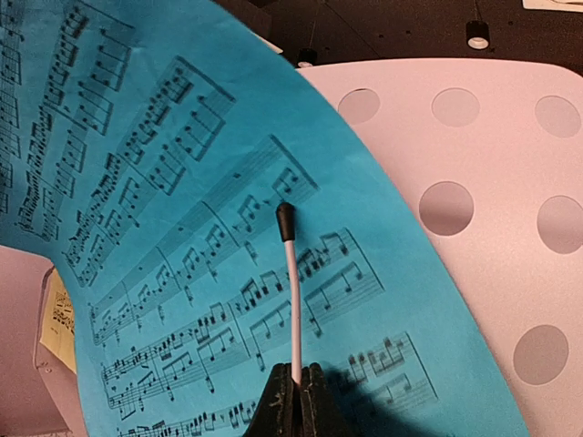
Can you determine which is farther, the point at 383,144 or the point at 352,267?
the point at 383,144

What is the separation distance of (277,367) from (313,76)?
137 mm

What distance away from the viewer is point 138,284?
0.151m

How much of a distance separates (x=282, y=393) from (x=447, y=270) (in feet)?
0.215

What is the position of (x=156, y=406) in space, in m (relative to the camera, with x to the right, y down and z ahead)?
(-0.073, 0.102, 0.134)

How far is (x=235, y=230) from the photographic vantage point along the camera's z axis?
115 mm

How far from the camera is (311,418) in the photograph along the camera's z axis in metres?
0.063

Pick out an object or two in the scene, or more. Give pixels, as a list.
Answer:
- thin white black-tipped holder rod (291,291)
- blue sheet (182,182)

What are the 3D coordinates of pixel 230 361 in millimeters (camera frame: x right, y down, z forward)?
(-25, 58, 114)

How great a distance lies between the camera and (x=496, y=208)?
9.0cm

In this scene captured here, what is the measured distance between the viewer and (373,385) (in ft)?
0.280

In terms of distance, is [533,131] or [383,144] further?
[383,144]

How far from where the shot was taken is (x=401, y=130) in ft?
0.386

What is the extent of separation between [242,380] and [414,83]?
143 mm

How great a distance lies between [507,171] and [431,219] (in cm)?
3.4

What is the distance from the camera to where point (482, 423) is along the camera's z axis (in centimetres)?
6.5

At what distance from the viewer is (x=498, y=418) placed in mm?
64
